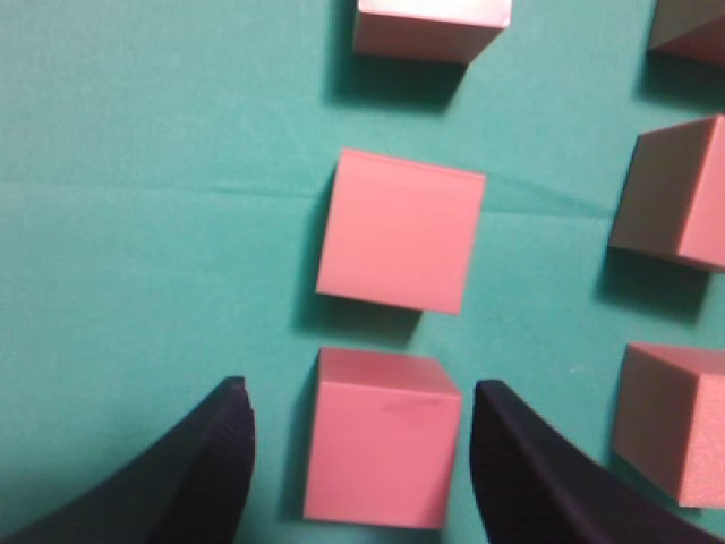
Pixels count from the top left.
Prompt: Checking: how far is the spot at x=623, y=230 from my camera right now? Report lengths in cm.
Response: 14.1 centimetres

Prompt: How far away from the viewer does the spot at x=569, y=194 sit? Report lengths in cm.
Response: 14.5 centimetres

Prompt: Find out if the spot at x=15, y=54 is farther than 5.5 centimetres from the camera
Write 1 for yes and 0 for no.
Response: 1

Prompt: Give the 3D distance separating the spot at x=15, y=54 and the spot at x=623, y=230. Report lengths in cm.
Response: 15.5 centimetres

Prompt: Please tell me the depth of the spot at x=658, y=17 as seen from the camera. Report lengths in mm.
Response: 141 millimetres

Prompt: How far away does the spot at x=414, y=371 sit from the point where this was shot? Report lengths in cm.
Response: 13.1 centimetres

